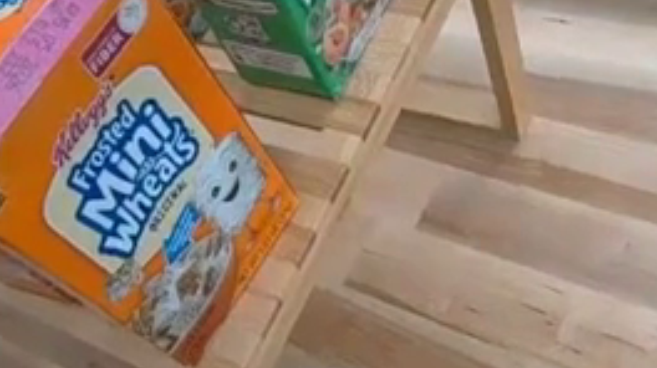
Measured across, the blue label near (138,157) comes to 0.037 m.
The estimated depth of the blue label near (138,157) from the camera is 0.218 m.
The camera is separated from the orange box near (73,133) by 0.197 m.
